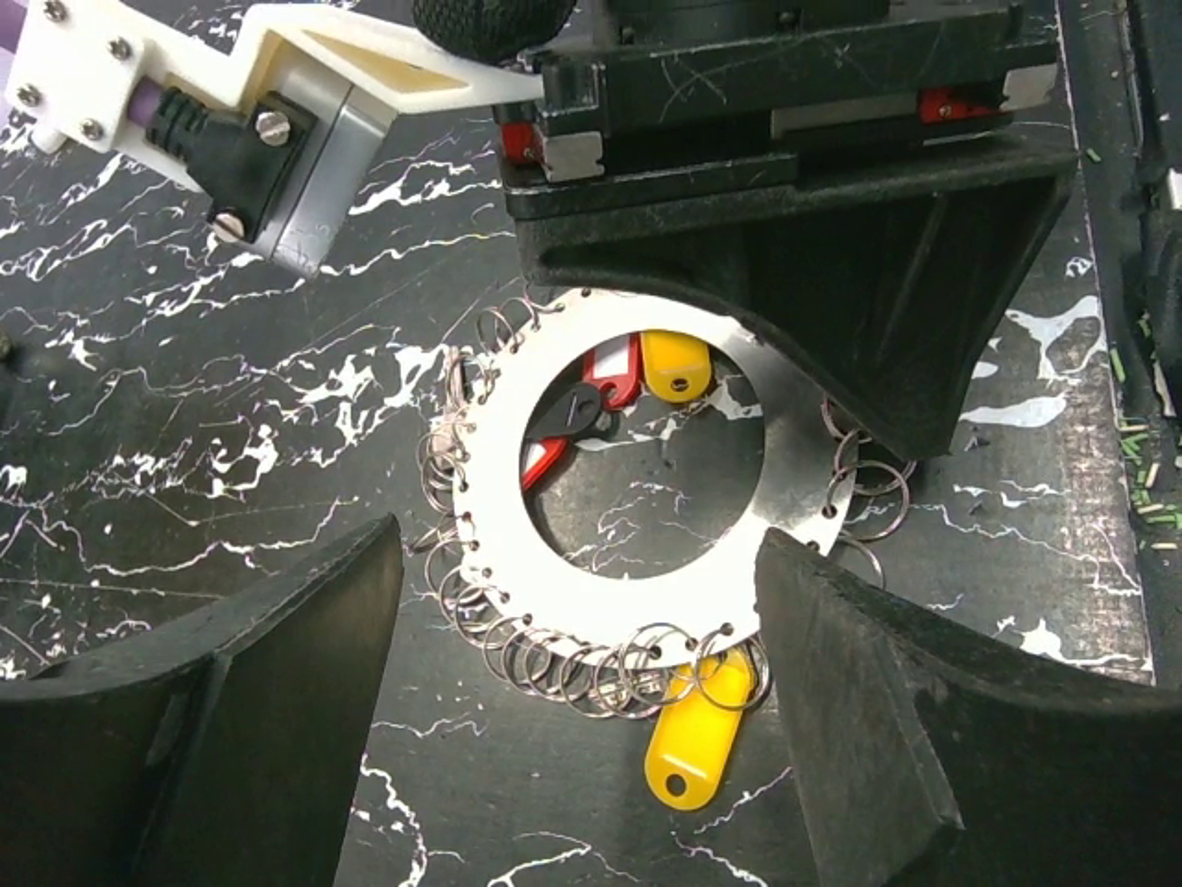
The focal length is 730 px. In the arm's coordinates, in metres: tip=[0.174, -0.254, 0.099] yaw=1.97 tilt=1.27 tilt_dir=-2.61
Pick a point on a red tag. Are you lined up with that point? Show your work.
Red tag: at (614, 361)
Going straight down, the gripper lands at: (680, 603)
Gap right in the image ≈ -0.021 m
Gap up in the image ≈ 0.087 m
Image right, in the arm's axes = (cos(yaw), sin(yaw)) = (cos(1.97), sin(1.97)) = (-0.389, 0.921)
Image up, in the arm's axes = (-sin(yaw), cos(yaw)) = (-0.921, -0.389)
Move = gap right × image right + gap up × image up = -0.021 × (-0.389, 0.921) + 0.087 × (-0.921, -0.389) = (-0.072, -0.053) m
Target = tip + move = (0.174, -0.254) + (-0.072, -0.053) = (0.102, -0.307) m
Length of the move = √((-0.072)² + (-0.053)²) = 0.089 m
Lined up (within 0.02 m)? 0.089 ≥ 0.02, so no
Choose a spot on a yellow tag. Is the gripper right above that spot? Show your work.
Yellow tag: at (678, 370)
Going straight down, the gripper lands at: (680, 603)
Gap right in the image ≈ 0.005 m
Gap up in the image ≈ 0.075 m
Image right, in the arm's axes = (cos(yaw), sin(yaw)) = (cos(1.97), sin(1.97)) = (-0.389, 0.921)
Image up, in the arm's axes = (-sin(yaw), cos(yaw)) = (-0.921, -0.389)
Move = gap right × image right + gap up × image up = 0.005 × (-0.389, 0.921) + 0.075 × (-0.921, -0.389) = (-0.071, -0.025) m
Target = tip + move = (0.174, -0.254) + (-0.071, -0.025) = (0.103, -0.279) m
Length of the move = √((-0.071)² + (-0.025)²) = 0.075 m
Lined up (within 0.02 m)? 0.075 ≥ 0.02, so no
